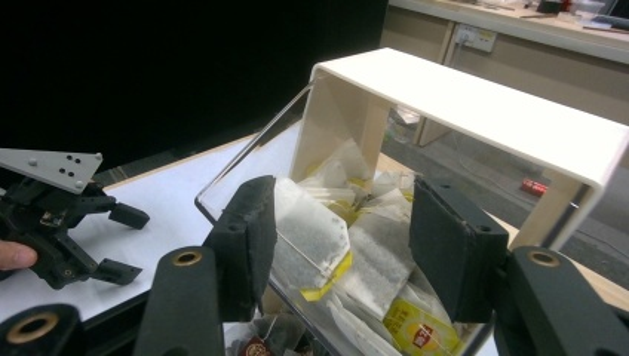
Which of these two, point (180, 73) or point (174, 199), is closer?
point (174, 199)

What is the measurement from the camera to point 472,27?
139.8 centimetres

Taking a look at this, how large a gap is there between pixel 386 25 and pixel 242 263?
189.4 cm

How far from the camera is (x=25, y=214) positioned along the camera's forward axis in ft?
0.93

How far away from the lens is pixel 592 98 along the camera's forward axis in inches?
47.40

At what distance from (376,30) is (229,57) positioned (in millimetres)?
624

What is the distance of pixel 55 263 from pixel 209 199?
8.55 inches

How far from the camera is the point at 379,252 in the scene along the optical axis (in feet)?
0.53

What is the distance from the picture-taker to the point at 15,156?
254 millimetres

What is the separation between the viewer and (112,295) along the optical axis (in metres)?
0.32

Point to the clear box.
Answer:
(245, 159)

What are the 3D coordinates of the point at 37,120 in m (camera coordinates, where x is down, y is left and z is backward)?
(-0.126, 0.612, -0.709)

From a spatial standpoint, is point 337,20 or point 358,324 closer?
point 358,324

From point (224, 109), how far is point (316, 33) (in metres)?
0.40

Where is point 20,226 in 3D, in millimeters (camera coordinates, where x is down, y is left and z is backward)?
(41, 251, -273)

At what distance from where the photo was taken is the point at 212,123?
1.02 meters

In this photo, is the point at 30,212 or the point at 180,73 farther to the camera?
the point at 180,73

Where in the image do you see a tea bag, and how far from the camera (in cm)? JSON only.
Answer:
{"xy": [312, 238], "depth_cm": 14.7}

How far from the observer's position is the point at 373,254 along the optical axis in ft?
0.53
